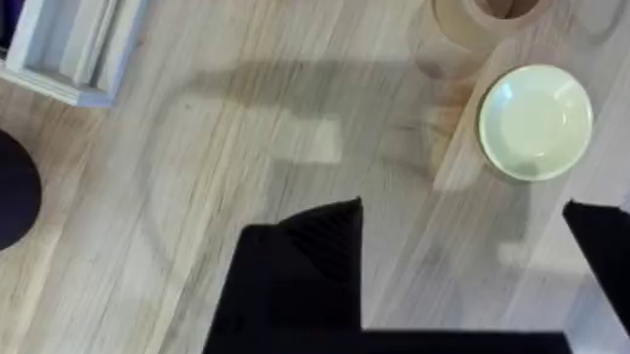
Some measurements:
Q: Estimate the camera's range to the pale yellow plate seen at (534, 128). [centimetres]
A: 31.3
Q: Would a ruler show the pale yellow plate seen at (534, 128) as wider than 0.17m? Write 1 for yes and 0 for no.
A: 0
